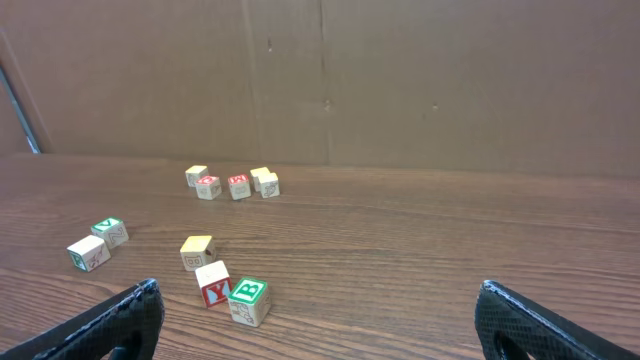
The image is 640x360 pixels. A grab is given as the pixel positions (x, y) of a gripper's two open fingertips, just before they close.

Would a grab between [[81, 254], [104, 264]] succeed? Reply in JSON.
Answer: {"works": true}

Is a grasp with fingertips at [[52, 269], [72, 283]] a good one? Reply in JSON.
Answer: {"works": false, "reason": "misses"}

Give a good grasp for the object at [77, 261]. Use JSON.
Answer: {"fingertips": [[65, 263], [113, 261]]}

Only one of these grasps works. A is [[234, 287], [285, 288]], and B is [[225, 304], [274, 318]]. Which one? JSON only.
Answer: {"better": "B", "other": "slips"}

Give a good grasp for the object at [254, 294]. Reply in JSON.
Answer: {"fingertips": [[225, 303], [279, 307]]}

